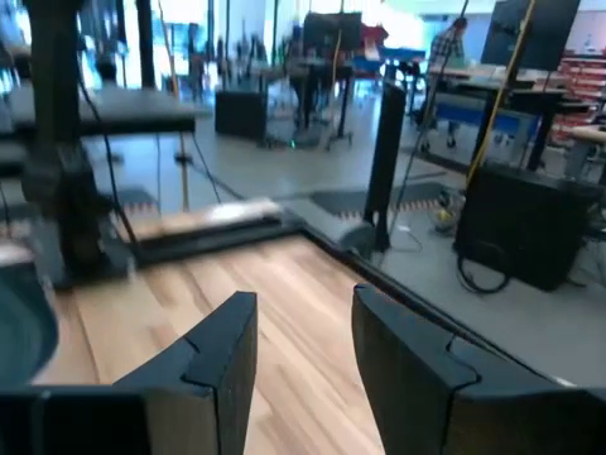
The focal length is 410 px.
Q: Where along the depth axis is pixel (x=380, y=288), counting from the camera?
A: roughly 61 cm
Q: Tell me the distance from the viewpoint to pixel (x=220, y=336).
A: roughly 7 cm
Q: how far away is pixel (x=564, y=115) from the camera in this shot
A: roughly 291 cm
Q: is the camera less than 100 cm away from pixel (x=265, y=188)
A: no
